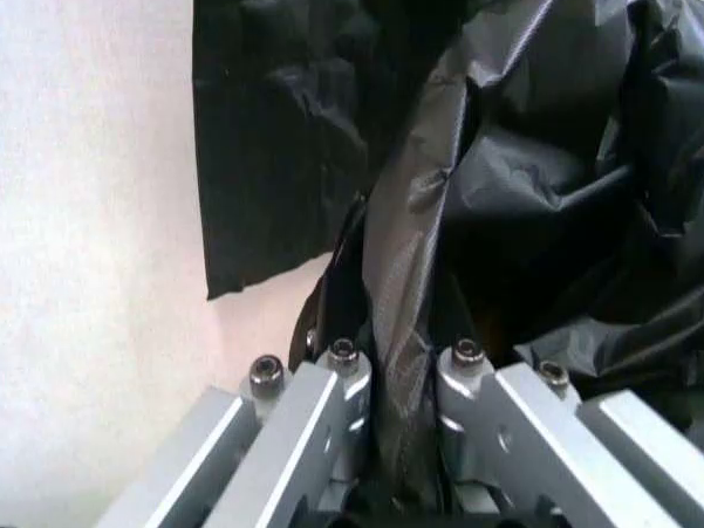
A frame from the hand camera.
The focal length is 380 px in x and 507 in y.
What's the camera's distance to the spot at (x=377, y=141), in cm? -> approx. 31.6 cm
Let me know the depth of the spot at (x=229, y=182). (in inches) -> approx. 9.9 in
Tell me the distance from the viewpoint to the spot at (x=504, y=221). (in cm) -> approx. 14.1 cm
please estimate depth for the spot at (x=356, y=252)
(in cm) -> approx. 12.1 cm
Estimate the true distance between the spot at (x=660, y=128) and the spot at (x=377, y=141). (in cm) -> approx. 20.3 cm
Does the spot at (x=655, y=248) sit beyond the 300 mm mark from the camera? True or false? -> false
